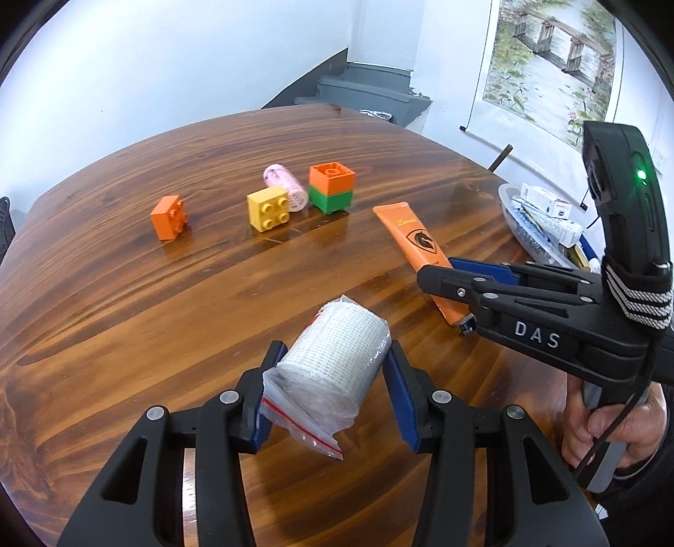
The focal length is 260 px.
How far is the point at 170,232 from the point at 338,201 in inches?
6.54

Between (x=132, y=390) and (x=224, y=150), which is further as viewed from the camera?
(x=224, y=150)

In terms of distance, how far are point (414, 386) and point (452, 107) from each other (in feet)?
5.270

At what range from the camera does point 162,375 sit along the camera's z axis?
129 millimetres

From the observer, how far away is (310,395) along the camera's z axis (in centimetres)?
8.5

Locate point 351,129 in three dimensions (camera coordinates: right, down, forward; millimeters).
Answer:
(43, -328, 491)

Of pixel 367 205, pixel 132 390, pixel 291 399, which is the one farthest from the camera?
pixel 367 205

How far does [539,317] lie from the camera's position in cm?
7.0

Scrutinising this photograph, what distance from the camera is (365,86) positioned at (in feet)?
4.484

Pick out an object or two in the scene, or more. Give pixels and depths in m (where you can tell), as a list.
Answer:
- wooden table (127, 303): 0.159 m
- clear bag (333, 372)

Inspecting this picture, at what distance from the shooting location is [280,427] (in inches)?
4.70

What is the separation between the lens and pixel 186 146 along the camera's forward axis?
1.308 feet

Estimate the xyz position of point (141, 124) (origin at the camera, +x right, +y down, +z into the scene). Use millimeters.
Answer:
(-1248, -1028, 1112)

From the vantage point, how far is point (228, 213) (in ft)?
0.802

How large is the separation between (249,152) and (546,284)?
0.423m

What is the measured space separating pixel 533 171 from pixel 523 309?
134.8 cm

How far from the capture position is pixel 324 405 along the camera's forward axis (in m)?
0.087

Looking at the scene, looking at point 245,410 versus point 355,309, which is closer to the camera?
point 245,410
